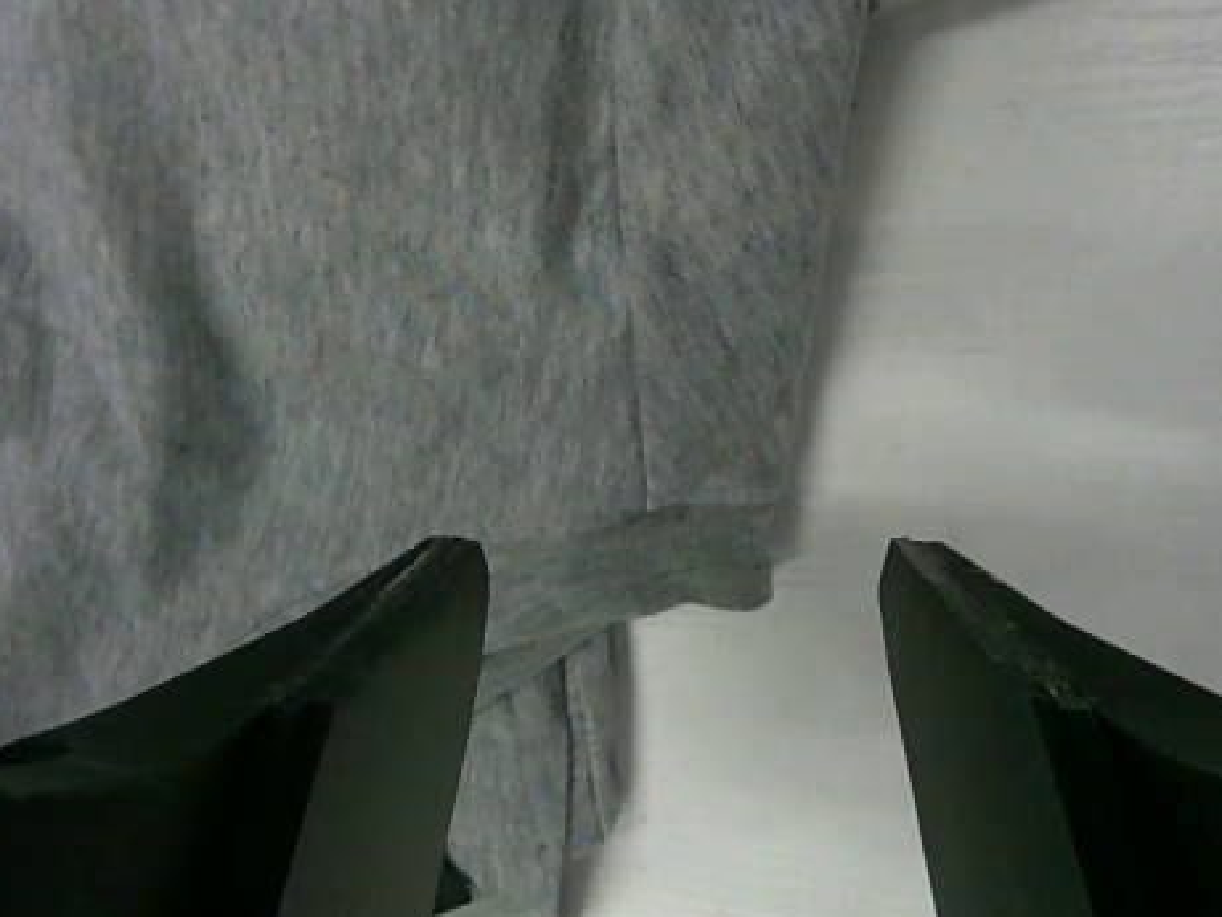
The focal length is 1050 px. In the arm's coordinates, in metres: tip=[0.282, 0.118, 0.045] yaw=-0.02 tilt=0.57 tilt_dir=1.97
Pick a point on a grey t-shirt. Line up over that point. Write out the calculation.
Grey t-shirt: pixel (337, 157)
Spot straight below the gripper: (724, 491)
Error right in the image ≈ -0.062 m
Error up in the image ≈ 0.054 m
Image right, in the arm's axes = (cos(yaw), sin(yaw)) = (cos(-0.02), sin(-0.02)) = (1.000, -0.020)
Image up, in the arm's axes = (-sin(yaw), cos(yaw)) = (0.020, 1.000)
Move = error right × image right + error up × image up = -0.062 × (1.000, -0.020) + 0.054 × (0.020, 1.000) = (-0.061, 0.055) m
Goal = tip + move = (0.282, 0.118) + (-0.061, 0.055) = (0.221, 0.173) m
Length of the move = √((-0.061)² + 0.055²) = 0.082 m
Already lined up (within 0.02 m)? 0.082 ≥ 0.02, so no
